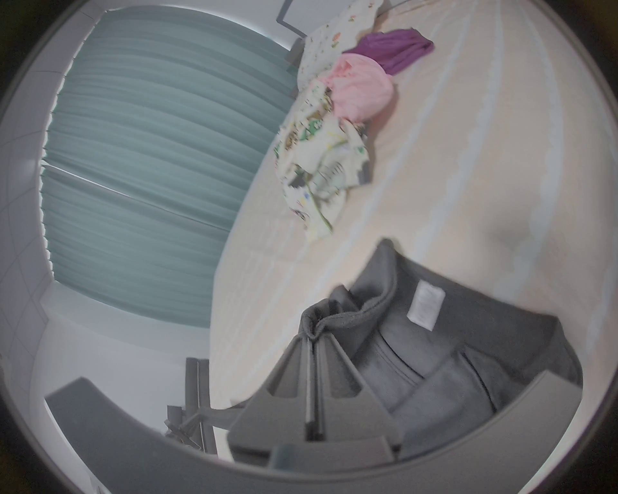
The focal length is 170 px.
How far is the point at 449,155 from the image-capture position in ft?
0.387

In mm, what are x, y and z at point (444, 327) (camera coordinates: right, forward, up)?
(97, 91, -57)

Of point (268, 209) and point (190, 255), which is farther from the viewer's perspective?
point (190, 255)

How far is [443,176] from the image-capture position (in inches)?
4.83

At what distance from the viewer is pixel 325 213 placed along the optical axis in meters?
0.233

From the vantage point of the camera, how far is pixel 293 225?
0.333 meters

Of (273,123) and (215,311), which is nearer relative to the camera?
(215,311)

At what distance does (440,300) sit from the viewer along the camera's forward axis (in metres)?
0.100

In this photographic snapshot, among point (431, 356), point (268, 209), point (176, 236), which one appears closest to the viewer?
point (431, 356)

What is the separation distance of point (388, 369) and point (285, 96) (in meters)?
1.693

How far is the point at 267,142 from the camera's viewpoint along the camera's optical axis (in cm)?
124.6

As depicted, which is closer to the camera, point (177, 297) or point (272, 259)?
point (272, 259)

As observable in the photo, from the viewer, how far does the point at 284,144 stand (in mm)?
291

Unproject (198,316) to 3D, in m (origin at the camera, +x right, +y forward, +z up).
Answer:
(-1.484, 1.892, -0.934)

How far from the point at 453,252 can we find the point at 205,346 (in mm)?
2654

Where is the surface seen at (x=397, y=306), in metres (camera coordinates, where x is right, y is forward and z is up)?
(0.076, 0.128, -0.051)

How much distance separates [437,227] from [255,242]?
0.488 meters

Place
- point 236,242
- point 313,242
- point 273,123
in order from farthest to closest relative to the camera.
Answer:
point 273,123 → point 236,242 → point 313,242

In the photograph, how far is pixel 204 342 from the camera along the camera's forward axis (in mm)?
1860

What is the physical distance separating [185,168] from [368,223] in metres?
1.518

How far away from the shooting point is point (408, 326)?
4.47 inches

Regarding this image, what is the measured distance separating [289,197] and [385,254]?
183 mm

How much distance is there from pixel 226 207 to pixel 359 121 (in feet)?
4.847
